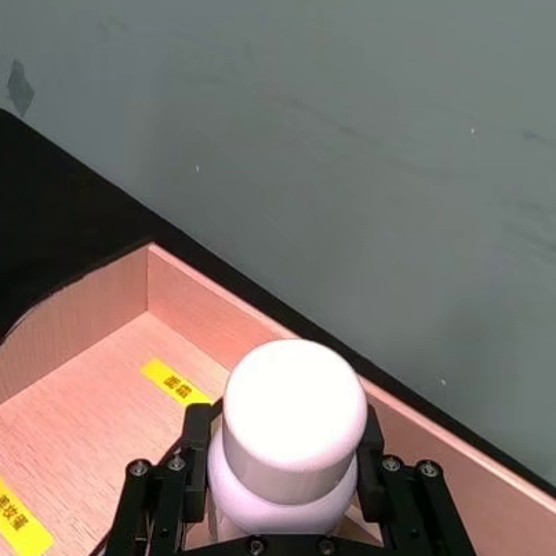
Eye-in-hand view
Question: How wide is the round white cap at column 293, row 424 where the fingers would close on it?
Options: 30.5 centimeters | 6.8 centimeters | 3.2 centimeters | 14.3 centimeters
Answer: 3.2 centimeters

